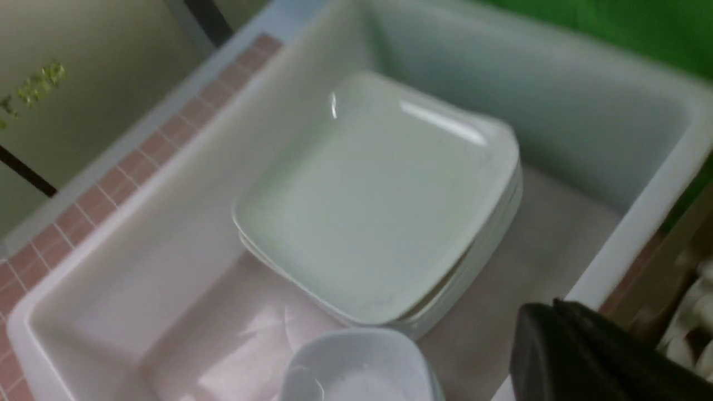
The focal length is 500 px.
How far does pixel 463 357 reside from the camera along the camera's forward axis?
471 mm

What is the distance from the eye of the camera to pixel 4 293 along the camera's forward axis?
2.229 ft

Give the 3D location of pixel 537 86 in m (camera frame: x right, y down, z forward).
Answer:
(0.163, -0.117, 0.483)

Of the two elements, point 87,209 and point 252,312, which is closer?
point 252,312

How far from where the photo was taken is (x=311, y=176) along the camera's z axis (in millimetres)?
557

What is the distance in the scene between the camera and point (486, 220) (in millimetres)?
451

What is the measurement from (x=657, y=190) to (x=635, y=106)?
0.102m

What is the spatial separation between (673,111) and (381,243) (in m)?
0.264

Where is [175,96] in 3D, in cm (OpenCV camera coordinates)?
(-30.9, -18.3, 81.8)

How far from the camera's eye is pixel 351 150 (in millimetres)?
559

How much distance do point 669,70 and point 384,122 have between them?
0.900ft

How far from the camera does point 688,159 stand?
1.162 ft

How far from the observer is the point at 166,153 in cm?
74.6

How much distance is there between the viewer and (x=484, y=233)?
1.502 ft

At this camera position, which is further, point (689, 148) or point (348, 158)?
point (348, 158)

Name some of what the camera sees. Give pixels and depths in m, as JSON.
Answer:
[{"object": "small bluish-white dish", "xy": [357, 368], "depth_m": 0.413}, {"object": "large white plate", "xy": [379, 201], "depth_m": 0.515}]

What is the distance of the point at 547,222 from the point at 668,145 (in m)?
0.140

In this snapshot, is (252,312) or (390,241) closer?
(390,241)
